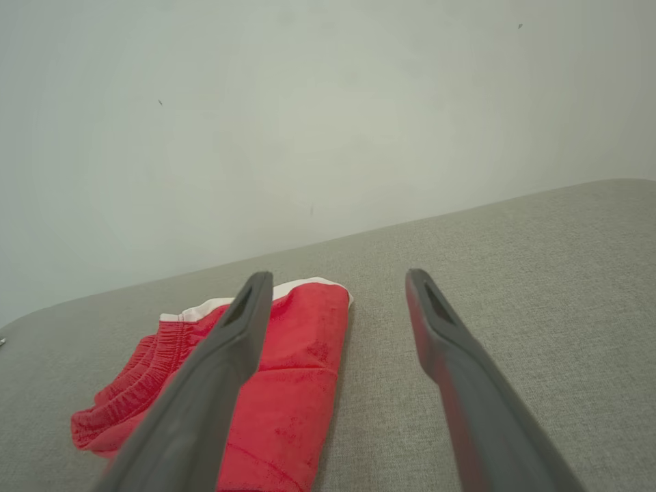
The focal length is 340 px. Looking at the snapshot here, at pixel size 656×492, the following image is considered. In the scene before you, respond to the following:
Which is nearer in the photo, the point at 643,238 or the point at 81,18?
the point at 643,238

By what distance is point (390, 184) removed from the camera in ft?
1.968

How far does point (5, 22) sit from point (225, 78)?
1.247 feet

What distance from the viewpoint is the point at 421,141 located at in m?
0.565

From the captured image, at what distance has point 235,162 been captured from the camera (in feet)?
2.029

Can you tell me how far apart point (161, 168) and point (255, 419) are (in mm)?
581

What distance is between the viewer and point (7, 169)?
67.9cm

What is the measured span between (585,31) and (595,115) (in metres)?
0.125

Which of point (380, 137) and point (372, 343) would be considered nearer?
point (372, 343)

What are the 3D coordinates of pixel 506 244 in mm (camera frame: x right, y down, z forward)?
(178, -1, 322)

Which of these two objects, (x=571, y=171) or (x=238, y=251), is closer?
(x=571, y=171)

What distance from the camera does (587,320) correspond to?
0.212 m

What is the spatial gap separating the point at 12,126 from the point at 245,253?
0.479 metres

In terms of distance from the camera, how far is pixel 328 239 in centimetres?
65.4

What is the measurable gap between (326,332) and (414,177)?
16.98 inches

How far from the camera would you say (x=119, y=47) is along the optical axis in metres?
0.569

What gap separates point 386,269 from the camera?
0.342 meters

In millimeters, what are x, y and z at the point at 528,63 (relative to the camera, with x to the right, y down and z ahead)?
(306, -279, 502)

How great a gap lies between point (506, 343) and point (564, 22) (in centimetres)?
52.2

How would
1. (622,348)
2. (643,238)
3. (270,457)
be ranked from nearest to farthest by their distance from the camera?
(270,457) → (622,348) → (643,238)

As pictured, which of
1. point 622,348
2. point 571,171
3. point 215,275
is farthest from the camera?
point 571,171

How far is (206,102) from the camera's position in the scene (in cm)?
58.5

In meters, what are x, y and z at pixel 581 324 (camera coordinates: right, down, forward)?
(0.173, 0.053, 0.210)
